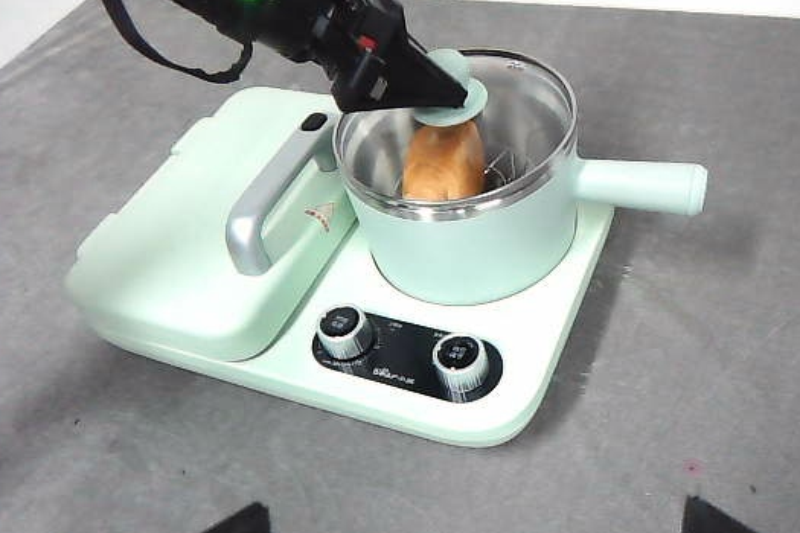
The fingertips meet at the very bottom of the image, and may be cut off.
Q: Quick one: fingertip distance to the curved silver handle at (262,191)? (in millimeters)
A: About 392 millimeters from the curved silver handle at (262,191).
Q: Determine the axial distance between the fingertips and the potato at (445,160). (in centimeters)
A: 34.2 centimeters forward.
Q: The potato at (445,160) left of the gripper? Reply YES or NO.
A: YES
